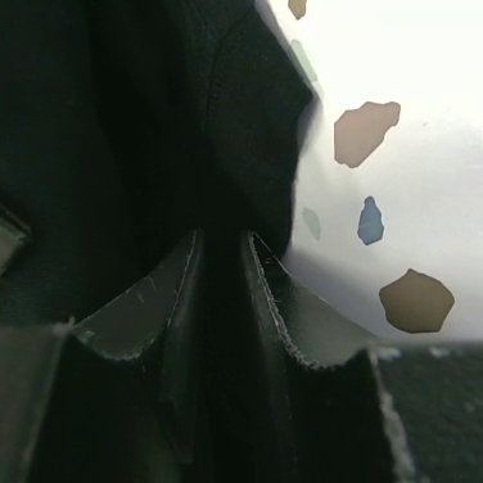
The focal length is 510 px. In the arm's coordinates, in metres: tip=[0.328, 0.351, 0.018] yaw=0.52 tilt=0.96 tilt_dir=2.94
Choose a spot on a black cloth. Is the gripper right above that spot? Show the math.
Black cloth: at (59, 85)
Spot straight below the gripper: (221, 243)
Offset right in the picture ≈ -0.009 m
Offset up in the picture ≈ 0.048 m
Picture right, in the arm's axes = (cos(yaw), sin(yaw)) = (cos(0.52), sin(0.52)) = (0.868, 0.497)
Picture up, in the arm's axes = (-sin(yaw), cos(yaw)) = (-0.497, 0.868)
Move = offset right * picture right + offset up * picture up = -0.009 * (0.868, 0.497) + 0.048 * (-0.497, 0.868) = (-0.032, 0.037) m
New position = tip + move = (0.328, 0.351) + (-0.032, 0.037) = (0.296, 0.388) m
Length of the move = sqrt((-0.032)^2 + 0.037^2) = 0.049 m
Lined up (within 0.02 m)? 0.049 >= 0.02, so no
